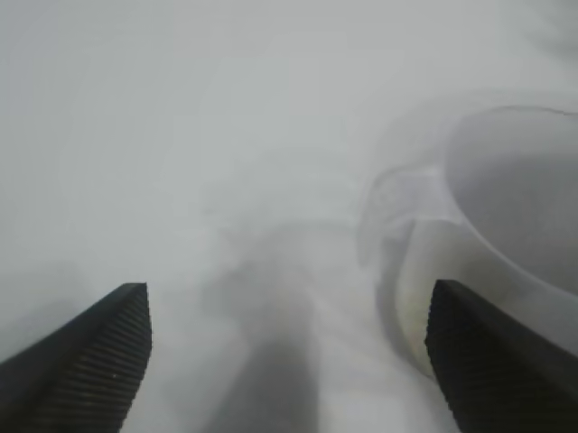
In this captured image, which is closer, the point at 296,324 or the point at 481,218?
the point at 296,324

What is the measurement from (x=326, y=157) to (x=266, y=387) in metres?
0.119

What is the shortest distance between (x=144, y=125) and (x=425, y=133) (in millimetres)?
151

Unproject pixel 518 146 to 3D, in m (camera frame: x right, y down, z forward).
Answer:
(0.120, -0.031, 0.251)

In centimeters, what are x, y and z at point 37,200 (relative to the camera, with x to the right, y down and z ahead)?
(-11.3, -0.2, 20.7)

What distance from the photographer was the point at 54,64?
10.98 inches

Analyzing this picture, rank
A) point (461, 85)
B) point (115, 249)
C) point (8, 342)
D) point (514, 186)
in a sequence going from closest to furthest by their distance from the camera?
1. point (8, 342)
2. point (115, 249)
3. point (514, 186)
4. point (461, 85)

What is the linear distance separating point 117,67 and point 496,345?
26.2cm

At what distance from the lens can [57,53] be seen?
0.286m

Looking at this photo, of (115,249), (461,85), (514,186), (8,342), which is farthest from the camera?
(461,85)

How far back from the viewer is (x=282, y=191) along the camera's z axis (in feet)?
0.715

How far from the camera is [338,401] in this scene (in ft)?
0.508

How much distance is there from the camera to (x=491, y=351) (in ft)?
0.300

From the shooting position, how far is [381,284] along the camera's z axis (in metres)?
0.186

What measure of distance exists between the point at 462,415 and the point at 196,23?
11.62 inches

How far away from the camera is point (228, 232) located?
20.0 cm

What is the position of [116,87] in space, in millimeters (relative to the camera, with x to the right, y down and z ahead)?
(-102, -66, 267)

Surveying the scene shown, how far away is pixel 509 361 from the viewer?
0.277 ft

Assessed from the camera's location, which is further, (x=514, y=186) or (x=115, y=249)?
(x=514, y=186)

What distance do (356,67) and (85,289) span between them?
20.5 cm

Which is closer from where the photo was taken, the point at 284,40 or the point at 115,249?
the point at 115,249

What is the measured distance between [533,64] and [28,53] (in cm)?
32.0

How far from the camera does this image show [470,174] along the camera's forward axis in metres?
0.234
